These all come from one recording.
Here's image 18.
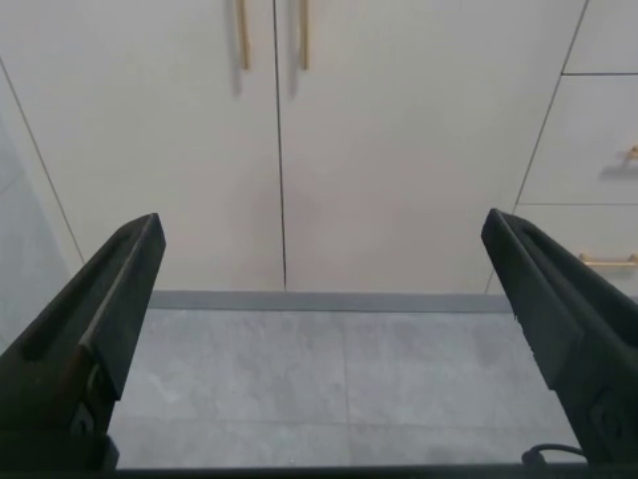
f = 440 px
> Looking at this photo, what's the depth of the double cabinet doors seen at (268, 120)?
684 mm.
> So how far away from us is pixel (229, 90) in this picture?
That's 649 mm.
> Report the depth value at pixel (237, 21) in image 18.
It's about 589 mm away.
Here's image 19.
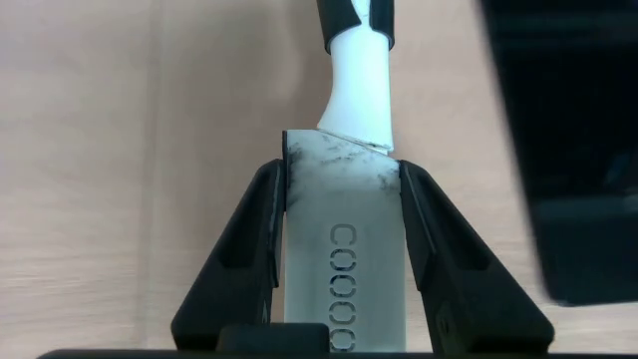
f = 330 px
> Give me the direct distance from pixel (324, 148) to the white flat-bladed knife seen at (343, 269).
46 mm or so.
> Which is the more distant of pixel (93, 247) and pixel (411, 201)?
Pixel (93, 247) is deeper.
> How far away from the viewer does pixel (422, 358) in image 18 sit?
The depth is 935 mm.
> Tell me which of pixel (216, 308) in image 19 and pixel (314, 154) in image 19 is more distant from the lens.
Pixel (314, 154) in image 19 is further.
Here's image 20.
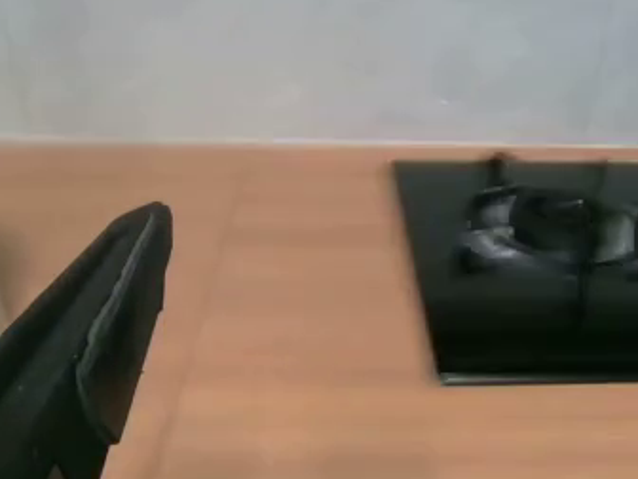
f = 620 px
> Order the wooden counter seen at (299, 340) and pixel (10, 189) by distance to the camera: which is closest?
The nearer one is the wooden counter seen at (299, 340).
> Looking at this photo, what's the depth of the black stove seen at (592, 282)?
Depth: 560 mm.
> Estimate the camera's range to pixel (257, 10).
About 816 mm from the camera.
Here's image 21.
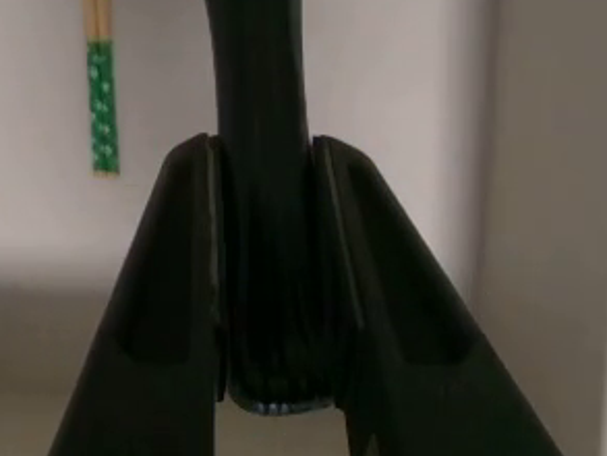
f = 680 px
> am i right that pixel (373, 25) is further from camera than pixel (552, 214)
yes
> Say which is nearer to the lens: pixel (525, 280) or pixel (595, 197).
Pretty sure it's pixel (595, 197).
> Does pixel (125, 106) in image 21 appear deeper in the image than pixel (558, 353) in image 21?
yes
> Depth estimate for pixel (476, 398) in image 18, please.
Somewhere near 868 mm.
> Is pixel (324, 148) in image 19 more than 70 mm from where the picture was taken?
yes
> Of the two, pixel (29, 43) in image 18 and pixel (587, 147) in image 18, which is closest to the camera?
I'd say pixel (29, 43) in image 18.
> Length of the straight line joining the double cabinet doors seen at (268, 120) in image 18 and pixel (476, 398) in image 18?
The distance is about 667 mm.
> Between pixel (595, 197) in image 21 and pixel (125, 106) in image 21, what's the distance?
Approximately 233 mm.
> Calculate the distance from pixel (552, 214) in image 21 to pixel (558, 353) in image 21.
Roughly 57 mm in a straight line.
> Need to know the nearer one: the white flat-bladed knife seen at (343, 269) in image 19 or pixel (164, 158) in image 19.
Pretty sure it's the white flat-bladed knife seen at (343, 269) in image 19.
